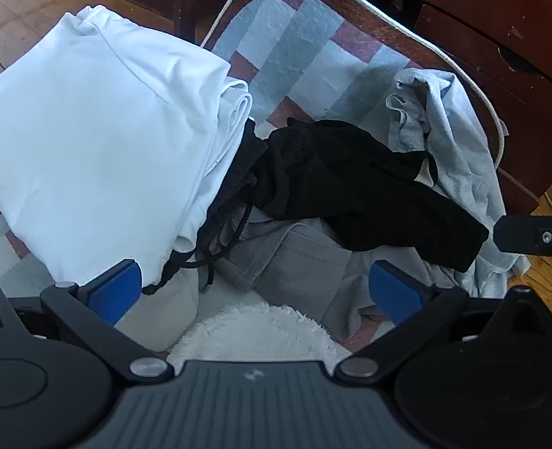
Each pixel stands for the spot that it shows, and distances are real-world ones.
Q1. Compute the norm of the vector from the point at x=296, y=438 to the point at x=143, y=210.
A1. Around 0.256m.

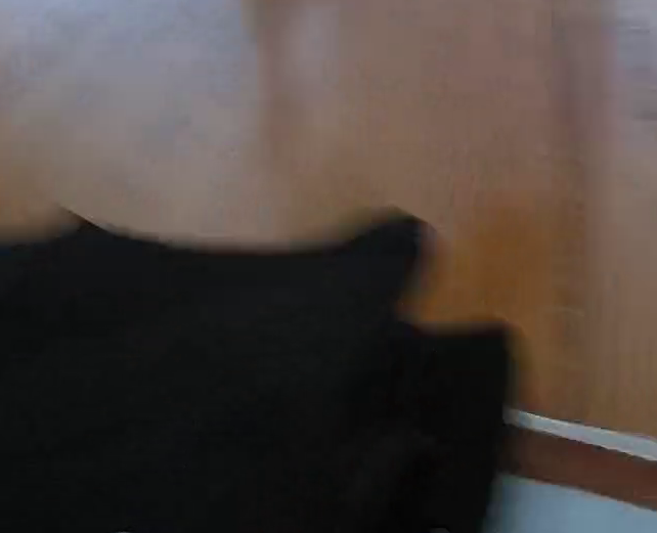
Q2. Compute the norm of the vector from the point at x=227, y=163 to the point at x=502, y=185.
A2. Around 0.145m.

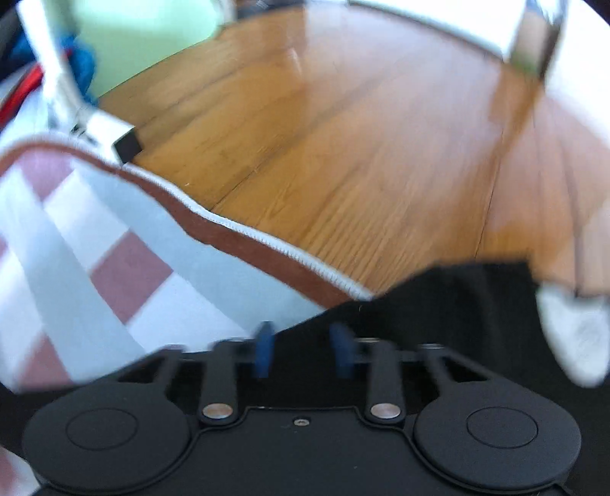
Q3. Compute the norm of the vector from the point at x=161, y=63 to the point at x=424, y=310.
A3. Around 0.676m.

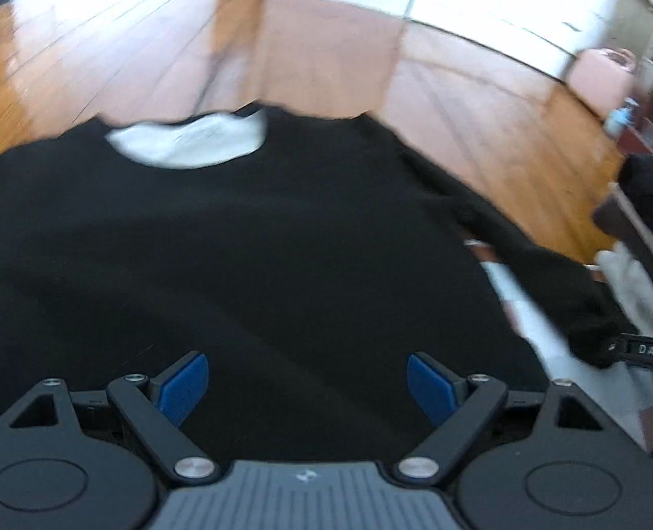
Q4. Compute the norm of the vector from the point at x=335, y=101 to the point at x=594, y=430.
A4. Around 0.472m.

